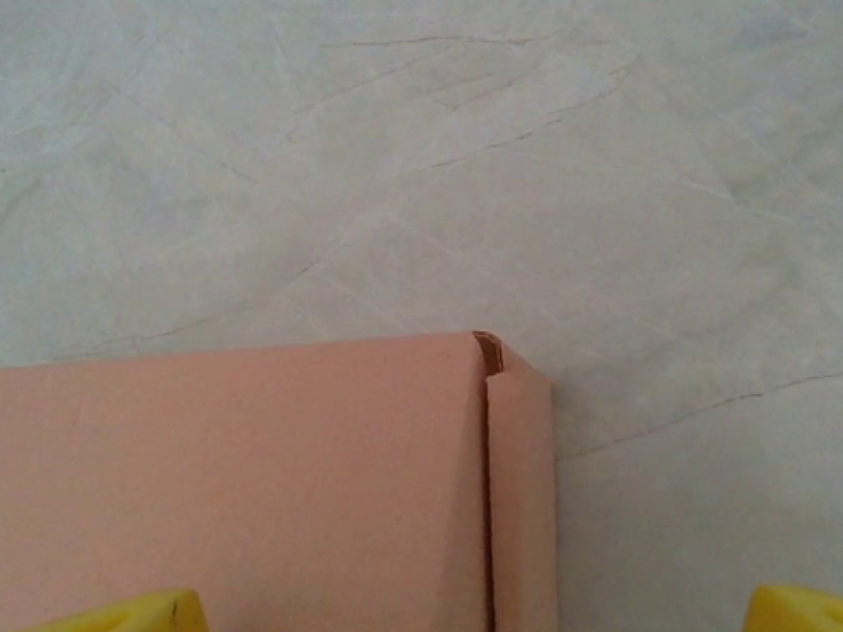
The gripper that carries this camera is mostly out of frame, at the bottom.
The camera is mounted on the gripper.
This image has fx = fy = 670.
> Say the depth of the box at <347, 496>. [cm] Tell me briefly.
About 10.5 cm.
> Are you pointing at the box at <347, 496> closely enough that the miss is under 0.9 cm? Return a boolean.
False
